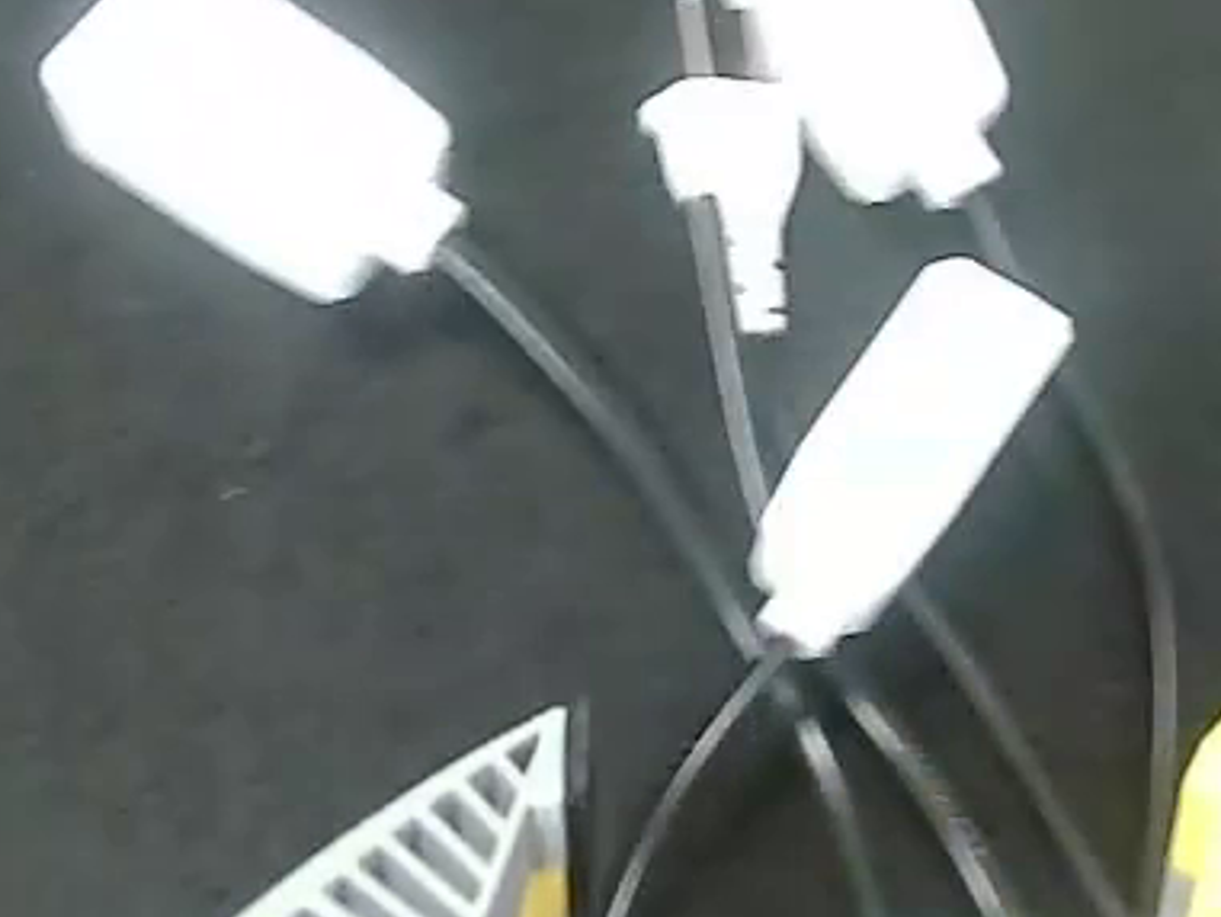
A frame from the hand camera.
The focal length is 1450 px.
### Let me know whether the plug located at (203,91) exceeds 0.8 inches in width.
Yes.

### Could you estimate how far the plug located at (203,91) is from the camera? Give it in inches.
Roughly 7.8 inches from the viewpoint.

